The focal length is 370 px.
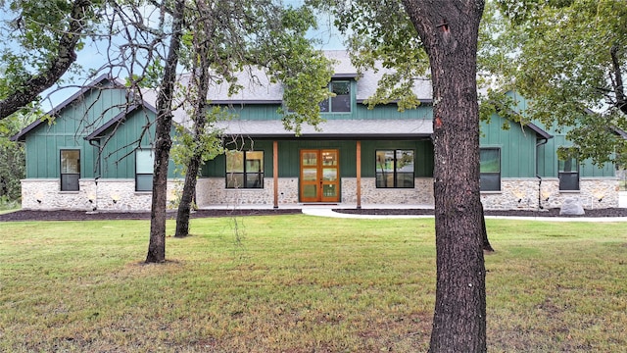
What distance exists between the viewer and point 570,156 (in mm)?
7758

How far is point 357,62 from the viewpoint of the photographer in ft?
27.3

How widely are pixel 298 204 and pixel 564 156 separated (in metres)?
11.1

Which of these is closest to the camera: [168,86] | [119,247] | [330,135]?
[168,86]

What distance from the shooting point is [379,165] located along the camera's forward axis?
17.0 m

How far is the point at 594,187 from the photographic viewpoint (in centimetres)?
1599

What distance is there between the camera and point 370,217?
1308 centimetres

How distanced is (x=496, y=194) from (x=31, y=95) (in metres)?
15.6

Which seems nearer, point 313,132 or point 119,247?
point 119,247

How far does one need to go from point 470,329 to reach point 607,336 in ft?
6.82

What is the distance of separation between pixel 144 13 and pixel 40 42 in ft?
5.97

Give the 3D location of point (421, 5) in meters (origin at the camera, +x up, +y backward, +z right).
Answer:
(1.22, -2.68, 0.77)

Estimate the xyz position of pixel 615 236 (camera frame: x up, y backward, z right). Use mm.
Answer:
(-1502, -9336, 7532)

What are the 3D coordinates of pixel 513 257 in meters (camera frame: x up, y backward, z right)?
(-1.49, -6.91, 3.69)

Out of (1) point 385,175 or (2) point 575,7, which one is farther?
(1) point 385,175

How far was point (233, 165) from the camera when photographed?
671 inches

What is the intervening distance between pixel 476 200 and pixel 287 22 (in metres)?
5.10

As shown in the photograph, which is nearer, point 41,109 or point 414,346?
point 414,346

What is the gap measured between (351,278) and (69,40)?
16.2 feet

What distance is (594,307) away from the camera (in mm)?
4312

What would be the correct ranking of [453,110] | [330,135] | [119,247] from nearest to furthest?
1. [453,110]
2. [119,247]
3. [330,135]

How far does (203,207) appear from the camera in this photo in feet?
52.8

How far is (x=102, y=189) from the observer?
15.4 meters
